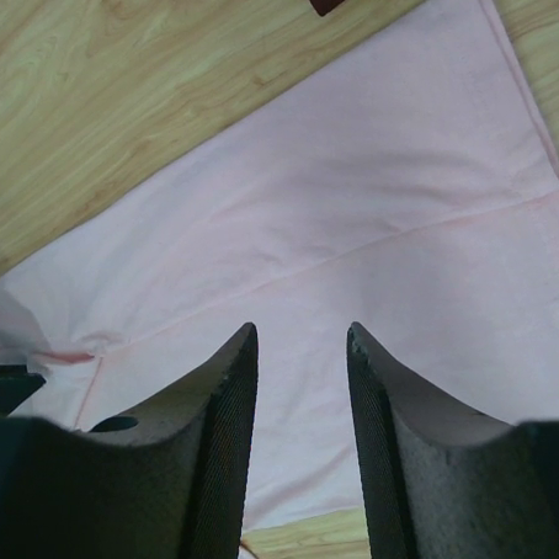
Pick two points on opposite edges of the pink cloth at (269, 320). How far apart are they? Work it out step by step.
True span ≈ 32.4 cm
Opposite edges: (193, 150), (353, 505)
Span in the image = √((353 − 193)² + (505 − 150)²) = 389 px
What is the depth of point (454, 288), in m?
0.32
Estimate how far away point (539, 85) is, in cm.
27.1
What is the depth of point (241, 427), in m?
0.10
